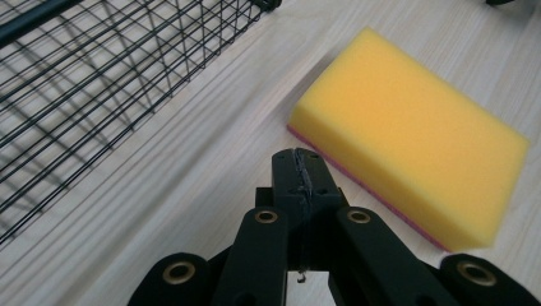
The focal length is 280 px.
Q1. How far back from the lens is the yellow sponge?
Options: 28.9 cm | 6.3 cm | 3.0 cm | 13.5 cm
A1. 13.5 cm

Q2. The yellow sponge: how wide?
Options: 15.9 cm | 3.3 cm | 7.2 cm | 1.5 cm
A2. 7.2 cm

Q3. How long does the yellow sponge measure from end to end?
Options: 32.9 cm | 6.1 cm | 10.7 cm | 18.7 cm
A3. 10.7 cm

